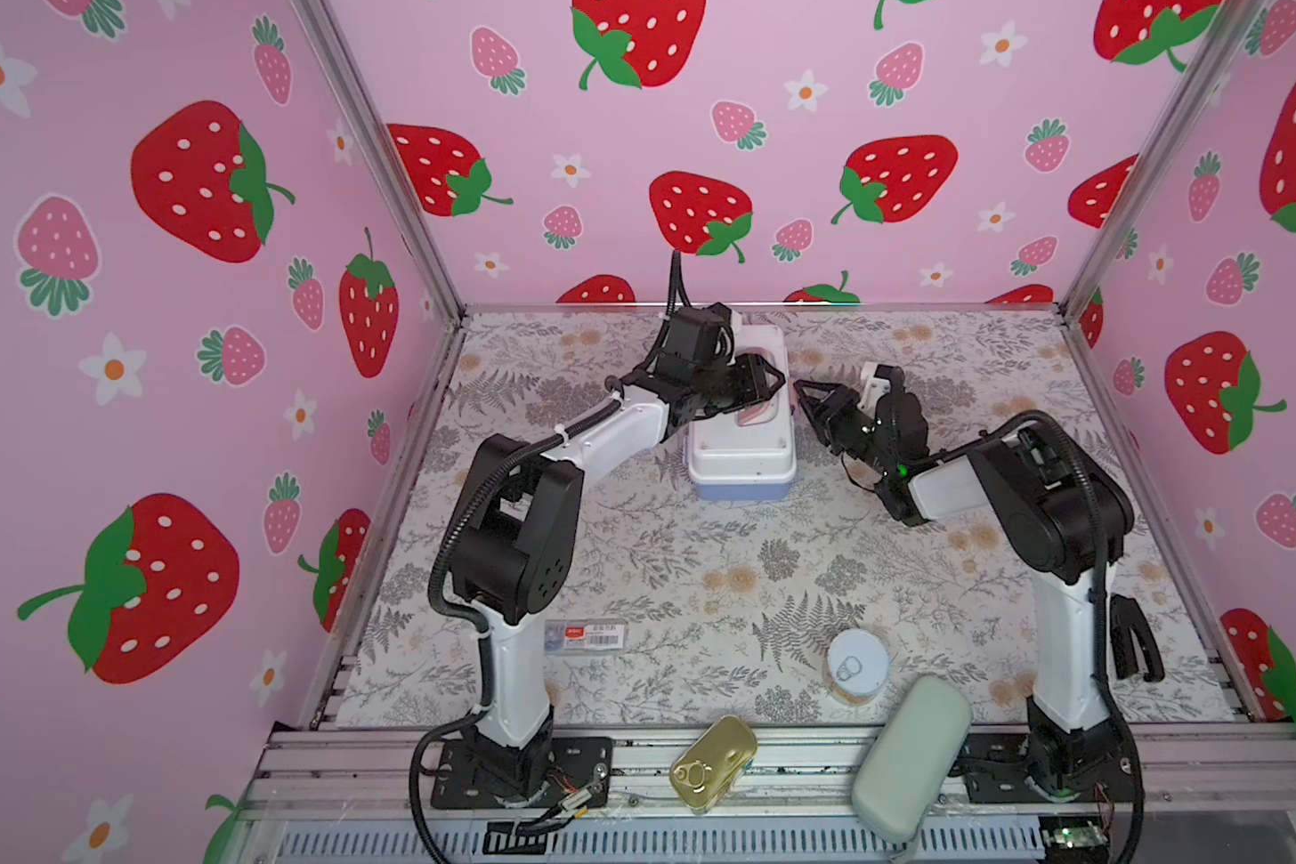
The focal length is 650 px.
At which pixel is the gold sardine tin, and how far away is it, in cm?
(712, 764), 72.2 cm
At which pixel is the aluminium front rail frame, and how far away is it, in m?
(324, 793), 0.751 m
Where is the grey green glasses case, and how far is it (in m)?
(906, 768), 0.730 m
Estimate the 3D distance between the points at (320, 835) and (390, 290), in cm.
73.5
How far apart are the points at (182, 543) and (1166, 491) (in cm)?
129.8
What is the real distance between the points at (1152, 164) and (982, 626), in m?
0.754
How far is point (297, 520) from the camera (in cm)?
82.9
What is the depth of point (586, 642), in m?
0.836
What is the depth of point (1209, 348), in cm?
92.0
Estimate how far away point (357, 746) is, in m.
0.796
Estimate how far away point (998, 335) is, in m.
1.210
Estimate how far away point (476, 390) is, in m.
1.120
